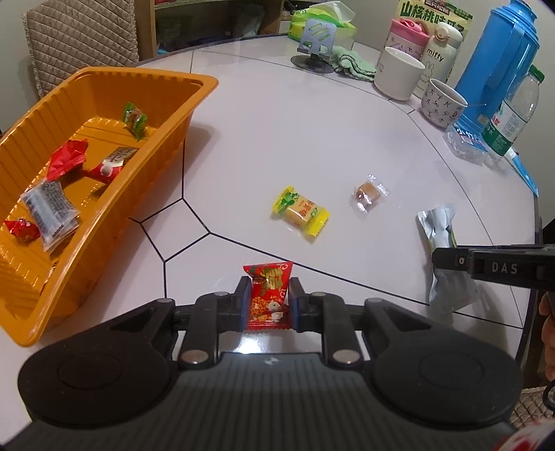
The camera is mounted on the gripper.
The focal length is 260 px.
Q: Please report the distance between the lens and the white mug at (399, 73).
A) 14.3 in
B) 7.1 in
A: A
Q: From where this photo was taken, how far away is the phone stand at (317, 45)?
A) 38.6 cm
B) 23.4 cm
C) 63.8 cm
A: A
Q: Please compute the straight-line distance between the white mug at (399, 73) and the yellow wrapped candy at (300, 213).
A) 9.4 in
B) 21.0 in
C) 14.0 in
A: C
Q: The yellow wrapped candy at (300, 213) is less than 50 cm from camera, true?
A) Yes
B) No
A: A
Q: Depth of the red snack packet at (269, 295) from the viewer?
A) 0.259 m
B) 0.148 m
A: B
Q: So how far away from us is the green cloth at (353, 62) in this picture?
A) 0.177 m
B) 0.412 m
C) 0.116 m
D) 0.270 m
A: B
